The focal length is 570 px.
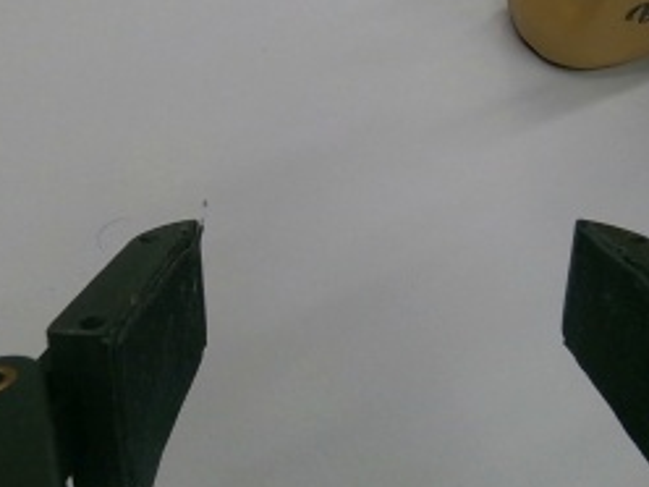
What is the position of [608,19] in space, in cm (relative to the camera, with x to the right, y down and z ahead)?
(11.9, -9.4, 23.2)

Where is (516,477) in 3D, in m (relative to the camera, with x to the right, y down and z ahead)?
(0.056, 0.068, 0.166)

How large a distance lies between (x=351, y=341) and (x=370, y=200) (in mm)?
59

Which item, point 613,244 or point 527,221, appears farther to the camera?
point 527,221

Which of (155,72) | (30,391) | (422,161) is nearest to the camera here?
(30,391)

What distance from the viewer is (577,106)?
248 mm

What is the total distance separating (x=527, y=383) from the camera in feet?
0.595

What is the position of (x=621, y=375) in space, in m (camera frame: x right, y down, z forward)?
(0.046, 0.020, 0.088)

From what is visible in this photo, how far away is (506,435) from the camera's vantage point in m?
0.173

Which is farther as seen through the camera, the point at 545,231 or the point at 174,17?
the point at 174,17

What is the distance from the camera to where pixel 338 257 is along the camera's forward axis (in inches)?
8.14

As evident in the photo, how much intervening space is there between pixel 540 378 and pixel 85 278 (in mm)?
159

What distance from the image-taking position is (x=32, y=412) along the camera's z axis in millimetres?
62

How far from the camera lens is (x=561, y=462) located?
0.168 meters

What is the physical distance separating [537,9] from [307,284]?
16.5 centimetres

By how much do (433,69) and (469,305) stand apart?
0.121 meters

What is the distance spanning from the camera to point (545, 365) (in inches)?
7.26

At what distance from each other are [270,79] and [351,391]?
0.149 meters

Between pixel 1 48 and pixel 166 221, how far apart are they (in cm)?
14.1

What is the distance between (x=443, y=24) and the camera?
28.0 cm

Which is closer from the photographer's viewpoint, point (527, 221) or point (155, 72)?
point (527, 221)

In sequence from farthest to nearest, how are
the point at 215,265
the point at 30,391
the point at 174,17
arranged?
the point at 174,17 > the point at 215,265 > the point at 30,391

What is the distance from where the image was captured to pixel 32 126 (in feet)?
0.798
